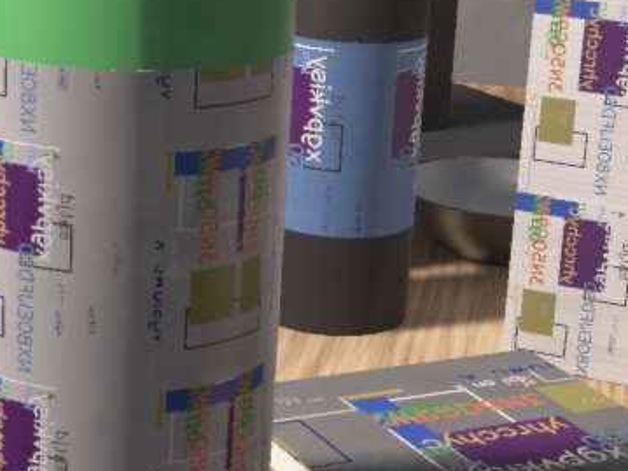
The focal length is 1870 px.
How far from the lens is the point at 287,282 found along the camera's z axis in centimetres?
72.7

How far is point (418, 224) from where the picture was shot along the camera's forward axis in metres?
0.825

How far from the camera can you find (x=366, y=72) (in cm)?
69.7

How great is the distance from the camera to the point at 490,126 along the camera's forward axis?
1041 millimetres

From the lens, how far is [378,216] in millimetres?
717

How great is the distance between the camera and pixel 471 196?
2.889 feet

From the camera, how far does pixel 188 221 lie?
44.7 centimetres

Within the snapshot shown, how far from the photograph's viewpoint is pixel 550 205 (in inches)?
27.03
